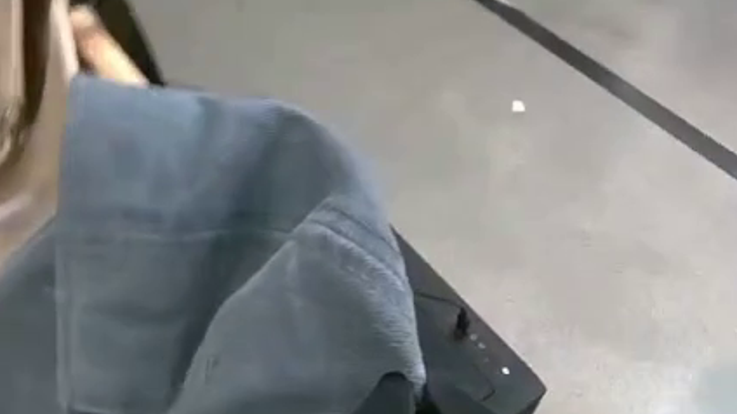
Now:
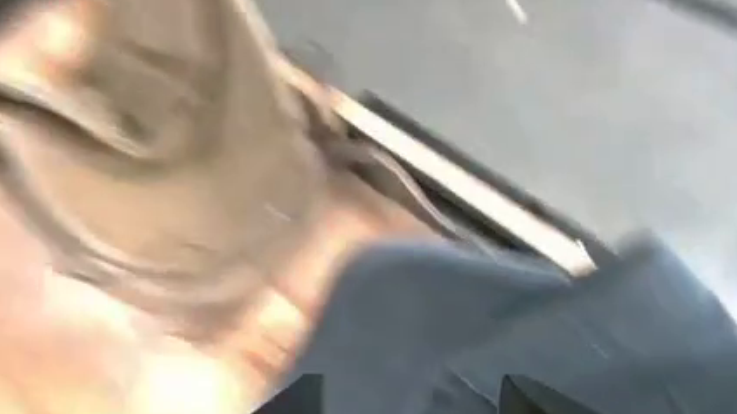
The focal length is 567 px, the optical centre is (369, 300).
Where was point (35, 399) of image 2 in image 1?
out of view
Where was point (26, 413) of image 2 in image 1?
out of view
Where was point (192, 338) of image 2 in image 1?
out of view
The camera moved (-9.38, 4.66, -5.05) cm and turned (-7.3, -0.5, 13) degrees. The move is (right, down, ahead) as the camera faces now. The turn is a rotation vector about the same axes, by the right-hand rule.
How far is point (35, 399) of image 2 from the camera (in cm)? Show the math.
In image 1: out of view, so can't triangulate
Depth: about 34.3 cm
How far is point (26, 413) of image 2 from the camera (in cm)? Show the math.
In image 1: out of view, so can't triangulate
Depth: about 34.0 cm
